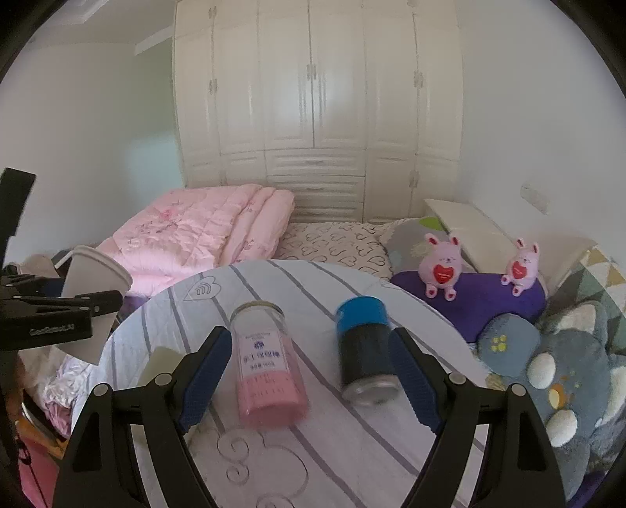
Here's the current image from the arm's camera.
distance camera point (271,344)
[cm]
22.1 centimetres or so.

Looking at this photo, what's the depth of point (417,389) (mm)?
I'd estimate 78 millimetres.

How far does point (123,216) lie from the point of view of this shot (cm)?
Looks like 198.9 centimetres.

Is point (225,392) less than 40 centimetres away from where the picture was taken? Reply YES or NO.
YES

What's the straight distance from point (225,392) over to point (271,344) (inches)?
Straight line: 3.5 inches.

